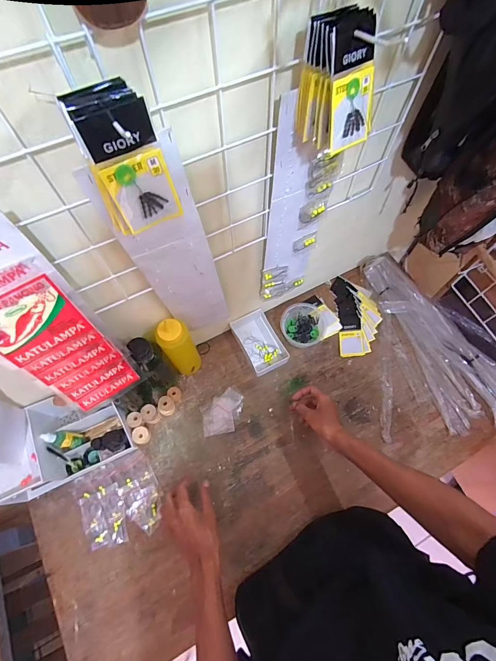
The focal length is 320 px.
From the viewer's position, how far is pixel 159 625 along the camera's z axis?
54.0 centimetres

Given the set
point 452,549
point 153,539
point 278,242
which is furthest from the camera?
point 153,539

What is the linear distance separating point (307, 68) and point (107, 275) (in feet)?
1.03

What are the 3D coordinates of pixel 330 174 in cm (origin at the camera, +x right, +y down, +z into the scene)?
(11.4, -21.2, 44.8)

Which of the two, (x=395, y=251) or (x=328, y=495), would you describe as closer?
(x=328, y=495)

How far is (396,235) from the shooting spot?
839mm

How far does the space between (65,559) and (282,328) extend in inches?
23.81

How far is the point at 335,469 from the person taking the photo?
63.7 centimetres

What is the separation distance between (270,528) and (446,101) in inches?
28.21

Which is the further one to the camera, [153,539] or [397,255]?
[397,255]

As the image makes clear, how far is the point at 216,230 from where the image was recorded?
473mm

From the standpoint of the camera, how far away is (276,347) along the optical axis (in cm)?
74.8

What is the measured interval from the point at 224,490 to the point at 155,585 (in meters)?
0.20

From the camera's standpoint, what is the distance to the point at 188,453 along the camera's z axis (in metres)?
0.66

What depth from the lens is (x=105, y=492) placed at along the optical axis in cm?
62.0

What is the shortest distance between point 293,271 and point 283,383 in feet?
0.81

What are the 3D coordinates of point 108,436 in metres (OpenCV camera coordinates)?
(-0.263, 0.201, 0.606)

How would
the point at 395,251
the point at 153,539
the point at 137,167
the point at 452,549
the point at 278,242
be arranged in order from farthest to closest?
the point at 395,251 > the point at 153,539 > the point at 278,242 > the point at 452,549 > the point at 137,167

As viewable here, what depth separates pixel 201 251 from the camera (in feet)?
1.50

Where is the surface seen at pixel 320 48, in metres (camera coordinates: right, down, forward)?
(0.063, -0.242, 0.285)

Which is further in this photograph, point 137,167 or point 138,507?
point 138,507

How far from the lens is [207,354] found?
2.446ft

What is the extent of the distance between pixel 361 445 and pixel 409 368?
0.28 metres
